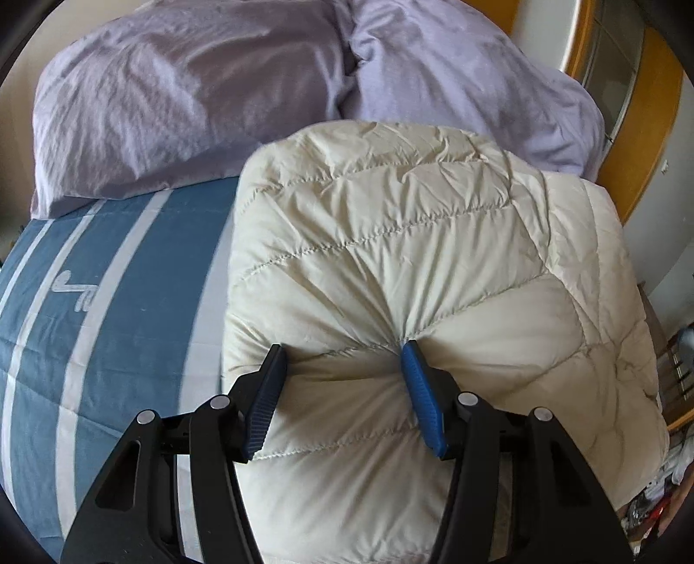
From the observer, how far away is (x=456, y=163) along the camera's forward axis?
14.3 cm

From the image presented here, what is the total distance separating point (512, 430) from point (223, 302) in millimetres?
212

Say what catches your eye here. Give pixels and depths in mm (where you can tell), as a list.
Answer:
- blue bedspread (109, 326)
- cream quilted jacket (434, 269): 120 mm

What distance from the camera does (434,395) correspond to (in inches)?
3.01

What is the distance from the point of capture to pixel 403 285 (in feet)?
0.391

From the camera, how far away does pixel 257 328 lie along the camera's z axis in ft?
0.374

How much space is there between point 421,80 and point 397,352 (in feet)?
1.121

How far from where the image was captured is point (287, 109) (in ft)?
0.924

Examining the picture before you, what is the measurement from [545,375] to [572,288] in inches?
2.34

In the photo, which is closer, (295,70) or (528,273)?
(528,273)

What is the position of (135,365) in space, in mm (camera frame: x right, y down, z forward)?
(-163, 65, 151)

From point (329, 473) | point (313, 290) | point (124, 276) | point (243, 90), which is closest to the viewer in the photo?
point (329, 473)

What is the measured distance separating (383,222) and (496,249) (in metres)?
0.061

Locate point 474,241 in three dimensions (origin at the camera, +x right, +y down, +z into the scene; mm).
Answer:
(65, -20, 123)

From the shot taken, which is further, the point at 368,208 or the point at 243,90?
the point at 243,90

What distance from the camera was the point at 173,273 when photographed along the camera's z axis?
214 millimetres

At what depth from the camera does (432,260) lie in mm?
121

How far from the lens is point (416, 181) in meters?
0.132
